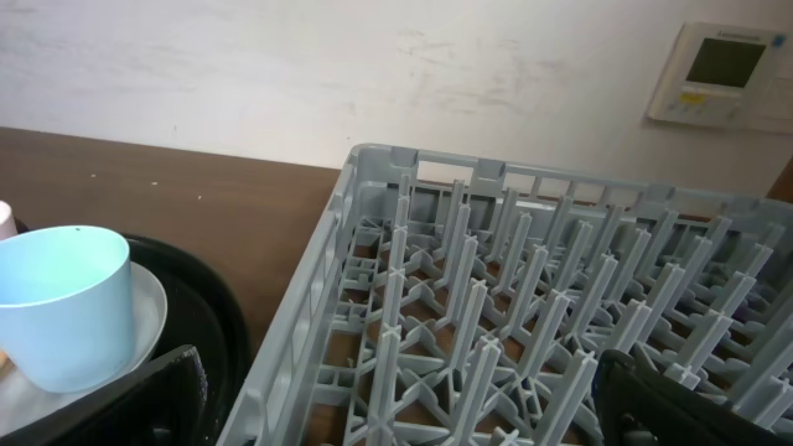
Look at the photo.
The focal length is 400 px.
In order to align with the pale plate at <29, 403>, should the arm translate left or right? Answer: My answer: left.
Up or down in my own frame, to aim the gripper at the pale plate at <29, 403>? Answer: Shift down.
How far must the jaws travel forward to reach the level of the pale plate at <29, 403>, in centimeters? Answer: It's 10.1 cm.
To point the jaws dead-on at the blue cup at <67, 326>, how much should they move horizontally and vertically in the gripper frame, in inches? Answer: Move the gripper 6.8 in to the left and 2.6 in down.
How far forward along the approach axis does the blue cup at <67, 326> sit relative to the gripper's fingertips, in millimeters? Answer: The blue cup at <67, 326> is 95 mm ahead.
